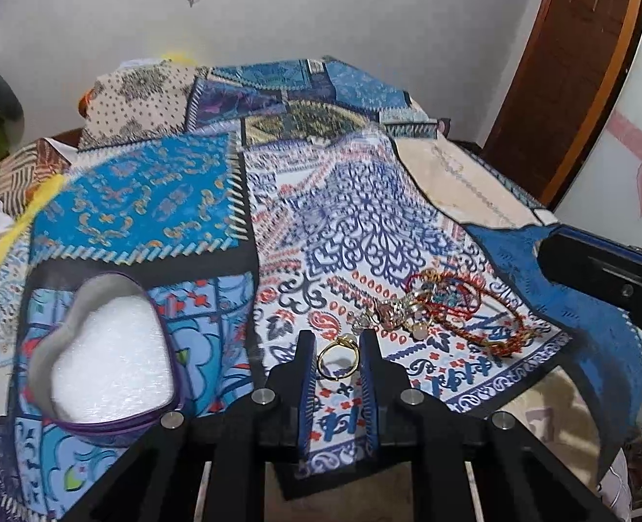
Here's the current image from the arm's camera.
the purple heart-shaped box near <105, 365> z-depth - 12.6 cm
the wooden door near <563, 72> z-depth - 108.6 cm
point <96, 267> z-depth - 18.4 cm
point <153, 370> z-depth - 12.7 cm
